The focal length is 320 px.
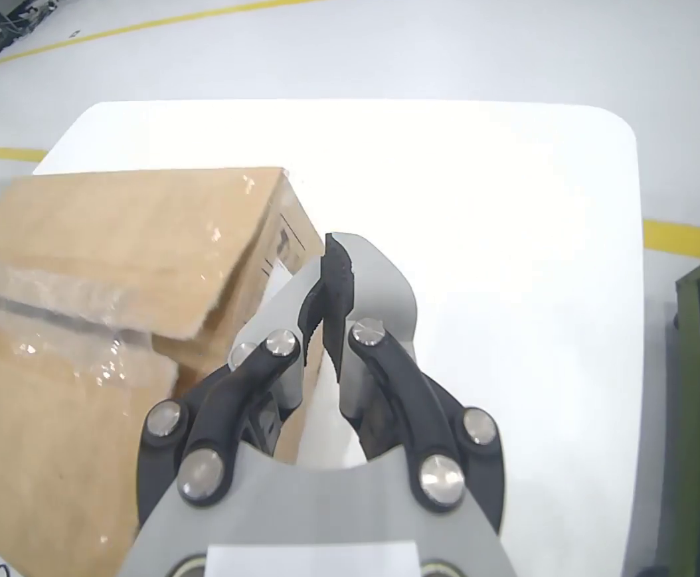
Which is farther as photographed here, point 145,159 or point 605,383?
point 145,159

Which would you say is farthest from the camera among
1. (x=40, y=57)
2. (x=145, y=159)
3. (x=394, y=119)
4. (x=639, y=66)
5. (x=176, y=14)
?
(x=40, y=57)

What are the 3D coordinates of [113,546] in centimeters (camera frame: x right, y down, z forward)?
(-10.5, 11.5, 13.4)

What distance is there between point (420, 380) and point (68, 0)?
5.742 metres

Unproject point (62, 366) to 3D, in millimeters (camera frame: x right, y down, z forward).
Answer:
(-168, 47, 172)

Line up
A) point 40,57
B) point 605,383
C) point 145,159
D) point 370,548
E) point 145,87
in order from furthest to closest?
point 40,57
point 145,87
point 145,159
point 605,383
point 370,548

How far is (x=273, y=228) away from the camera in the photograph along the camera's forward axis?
0.198 m

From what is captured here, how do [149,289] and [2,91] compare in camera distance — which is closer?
[149,289]

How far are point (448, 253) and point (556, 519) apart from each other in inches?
8.76

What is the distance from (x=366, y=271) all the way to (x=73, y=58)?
365.6 cm

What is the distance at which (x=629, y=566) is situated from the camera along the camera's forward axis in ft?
2.096

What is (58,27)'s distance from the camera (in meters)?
2.675

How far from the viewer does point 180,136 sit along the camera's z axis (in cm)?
49.9

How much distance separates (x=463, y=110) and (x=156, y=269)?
1.288 feet

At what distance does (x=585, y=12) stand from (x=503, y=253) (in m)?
1.729

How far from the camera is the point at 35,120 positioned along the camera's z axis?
1908 millimetres

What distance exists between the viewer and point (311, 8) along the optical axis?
167.5 centimetres

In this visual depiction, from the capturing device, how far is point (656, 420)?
72.5 centimetres

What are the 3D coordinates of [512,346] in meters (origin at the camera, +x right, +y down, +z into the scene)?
(0.136, 0.050, 0.280)

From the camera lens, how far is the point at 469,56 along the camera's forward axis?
1.274 metres

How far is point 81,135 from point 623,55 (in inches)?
71.17

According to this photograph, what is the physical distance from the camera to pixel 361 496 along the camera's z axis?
5.9 centimetres

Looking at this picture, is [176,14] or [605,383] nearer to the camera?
[605,383]
